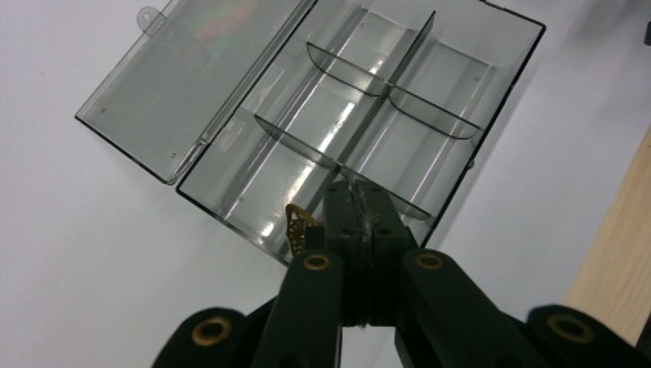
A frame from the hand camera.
pixel (x=481, y=276) → pixel (x=298, y=189) length (cm)	12
pixel (x=312, y=25) → pixel (x=406, y=149) length (cm)	10
pixel (x=337, y=22) → pixel (x=23, y=37) length (cm)	25
pixel (x=481, y=276) depth value (cm)	19
